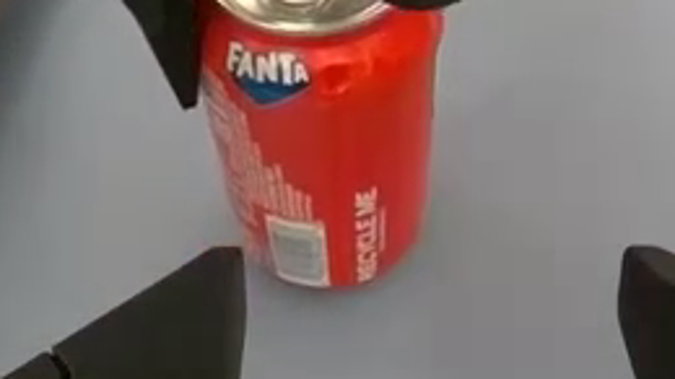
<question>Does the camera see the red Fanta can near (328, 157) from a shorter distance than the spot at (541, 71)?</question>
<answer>Yes.</answer>
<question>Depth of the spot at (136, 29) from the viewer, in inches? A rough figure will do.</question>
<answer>Estimated at 14 inches.</answer>
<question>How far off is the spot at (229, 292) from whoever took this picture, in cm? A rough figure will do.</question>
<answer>About 9 centimeters from the camera.</answer>
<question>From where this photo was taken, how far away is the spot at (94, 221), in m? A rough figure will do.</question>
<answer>Somewhere near 0.30 meters.</answer>
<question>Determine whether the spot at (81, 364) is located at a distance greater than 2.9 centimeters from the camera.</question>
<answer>Yes.</answer>
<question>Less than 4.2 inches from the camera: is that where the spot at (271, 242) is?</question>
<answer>No.</answer>
